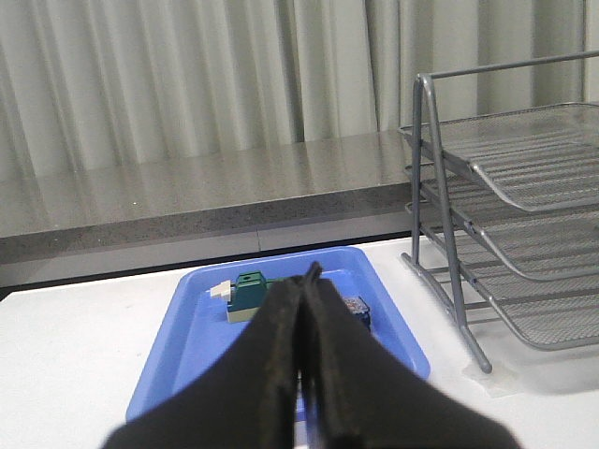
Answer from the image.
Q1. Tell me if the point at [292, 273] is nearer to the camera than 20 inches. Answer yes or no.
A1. no

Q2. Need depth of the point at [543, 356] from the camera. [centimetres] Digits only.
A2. 43.2

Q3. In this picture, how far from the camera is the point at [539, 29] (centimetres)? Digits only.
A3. 128.6

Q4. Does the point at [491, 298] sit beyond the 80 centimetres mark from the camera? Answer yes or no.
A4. no

